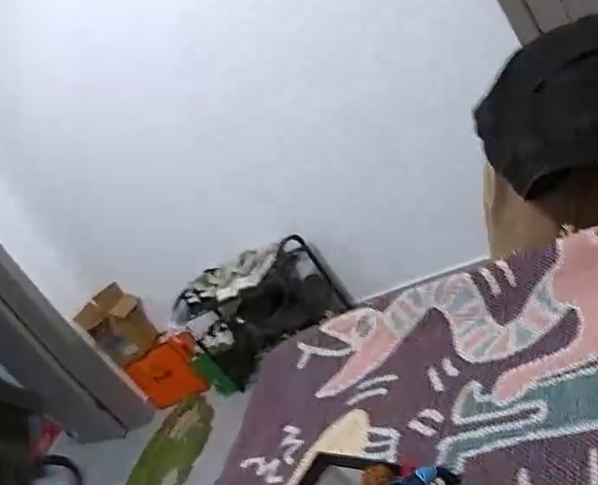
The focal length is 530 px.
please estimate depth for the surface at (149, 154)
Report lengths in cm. 210.2 cm.
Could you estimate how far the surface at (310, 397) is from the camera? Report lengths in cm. 53.0 cm.
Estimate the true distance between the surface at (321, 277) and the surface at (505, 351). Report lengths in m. 1.678 m.
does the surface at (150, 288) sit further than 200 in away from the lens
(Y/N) N.
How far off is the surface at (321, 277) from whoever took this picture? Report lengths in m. 2.081 m.
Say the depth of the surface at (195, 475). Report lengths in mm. 2022 mm.
